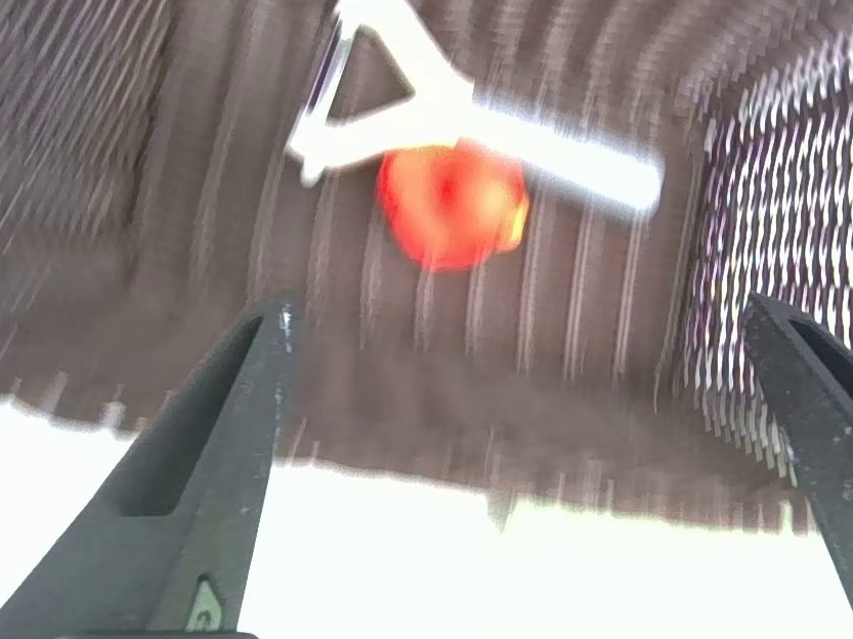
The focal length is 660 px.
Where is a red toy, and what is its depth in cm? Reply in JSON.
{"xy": [450, 206], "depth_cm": 27.2}
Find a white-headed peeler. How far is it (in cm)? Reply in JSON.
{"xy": [454, 115], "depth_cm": 27.3}
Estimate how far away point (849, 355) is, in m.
0.146
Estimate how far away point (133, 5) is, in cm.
23.8
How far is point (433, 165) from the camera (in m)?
0.271
